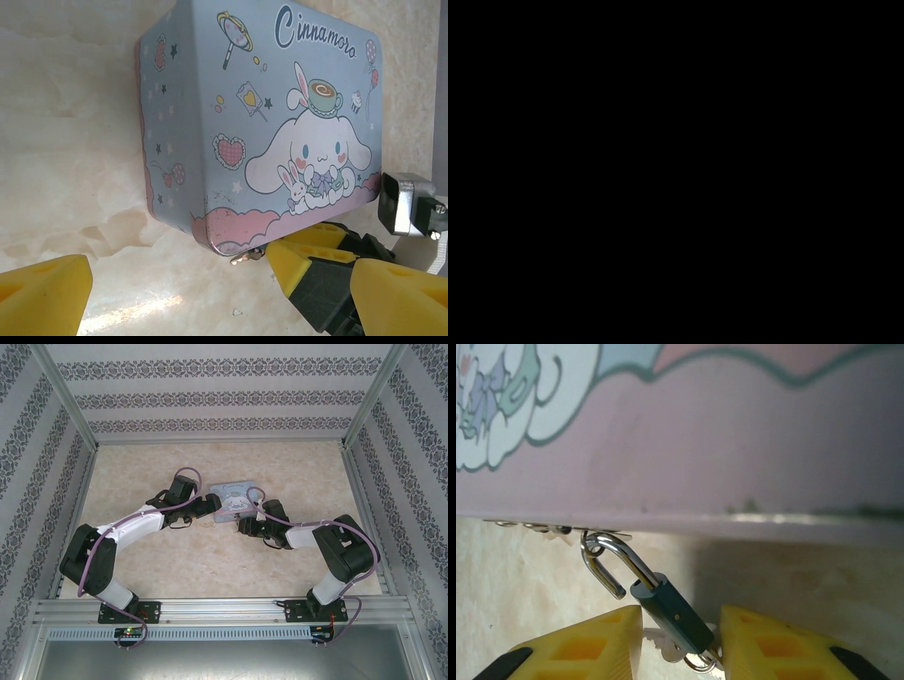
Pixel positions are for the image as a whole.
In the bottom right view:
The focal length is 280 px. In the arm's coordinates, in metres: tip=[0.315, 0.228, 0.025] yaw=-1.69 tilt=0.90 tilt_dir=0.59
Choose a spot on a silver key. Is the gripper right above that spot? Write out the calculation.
Silver key: at (666, 647)
Where the gripper would land: (681, 619)
Gap right in the picture ≈ -0.019 m
Gap up in the picture ≈ -0.014 m
Picture right, in the arm's axes = (cos(yaw), sin(yaw)) = (cos(-1.69), sin(-1.69)) = (-0.119, -0.993)
Picture up, in the arm's axes = (-sin(yaw), cos(yaw)) = (0.993, -0.119)
Move = gap right * picture right + gap up * picture up = -0.019 * (-0.119, -0.993) + (-0.014) * (0.993, -0.119) = (-0.012, 0.021) m
Target = tip + move = (0.315, 0.228) + (-0.012, 0.021) = (0.303, 0.249) m
Distance to move = sqrt((-0.012)^2 + 0.021^2) = 0.024 m
Lined up (within 0.02 m)? 0.024 >= 0.02, so no
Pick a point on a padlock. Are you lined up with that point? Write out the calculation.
Padlock: at (669, 613)
Where the gripper would land: (681, 619)
Gap right in the picture ≈ 0.007 m, after correcting for the viewing angle (in raw pixels, the point is left of the landing spot)
Gap up in the picture ≈ 0.004 m
Picture right, in the arm's axes = (cos(yaw), sin(yaw)) = (cos(-1.69), sin(-1.69)) = (-0.119, -0.993)
Picture up, in the arm's axes = (-sin(yaw), cos(yaw)) = (0.993, -0.119)
Move = gap right * picture right + gap up * picture up = 0.007 * (-0.119, -0.993) + 0.004 * (0.993, -0.119) = (0.003, -0.007) m
Target = tip + move = (0.315, 0.228) + (0.003, -0.007) = (0.318, 0.221) m
Distance to move = sqrt(0.003^2 + (-0.007)^2) = 0.008 m
Lined up (within 0.02 m)? 0.008 < 0.02, so yes
